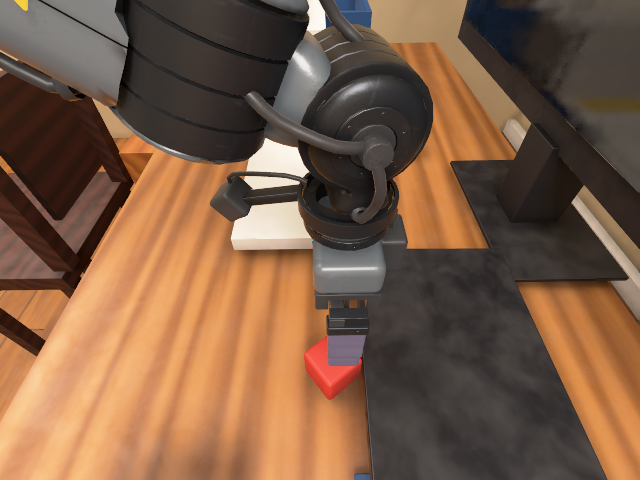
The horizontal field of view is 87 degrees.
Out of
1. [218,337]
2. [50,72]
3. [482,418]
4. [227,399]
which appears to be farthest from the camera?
[218,337]

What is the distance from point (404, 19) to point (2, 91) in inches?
69.11

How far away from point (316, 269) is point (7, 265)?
101.7 cm

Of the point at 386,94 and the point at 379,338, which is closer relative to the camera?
the point at 386,94

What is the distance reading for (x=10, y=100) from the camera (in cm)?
68.7

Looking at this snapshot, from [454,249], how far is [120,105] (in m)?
0.466

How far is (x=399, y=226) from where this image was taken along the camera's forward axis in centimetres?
25.7

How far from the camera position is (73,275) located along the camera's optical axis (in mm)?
868

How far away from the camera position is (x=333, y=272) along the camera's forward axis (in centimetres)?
22.2

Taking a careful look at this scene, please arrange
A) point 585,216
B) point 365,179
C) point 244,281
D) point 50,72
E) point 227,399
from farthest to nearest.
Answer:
point 585,216
point 244,281
point 227,399
point 365,179
point 50,72

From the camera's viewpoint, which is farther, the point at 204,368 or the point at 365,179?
the point at 204,368

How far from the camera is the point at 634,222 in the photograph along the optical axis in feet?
1.157

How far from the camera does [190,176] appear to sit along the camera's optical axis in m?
0.688

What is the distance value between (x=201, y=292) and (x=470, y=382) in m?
0.374

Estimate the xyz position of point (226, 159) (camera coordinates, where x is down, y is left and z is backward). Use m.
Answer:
(-0.038, 0.044, -0.158)

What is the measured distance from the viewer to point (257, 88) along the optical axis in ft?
0.455

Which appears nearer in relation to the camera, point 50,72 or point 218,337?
point 50,72

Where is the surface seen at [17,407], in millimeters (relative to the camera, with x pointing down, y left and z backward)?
(196, 354, -393)

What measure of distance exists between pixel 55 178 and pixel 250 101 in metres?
0.899

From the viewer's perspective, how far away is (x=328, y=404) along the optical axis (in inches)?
15.40

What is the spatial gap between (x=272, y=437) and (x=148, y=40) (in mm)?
381

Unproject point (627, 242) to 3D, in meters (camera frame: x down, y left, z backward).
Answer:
(0.010, -1.282, -1.399)

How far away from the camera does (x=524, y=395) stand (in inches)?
14.30
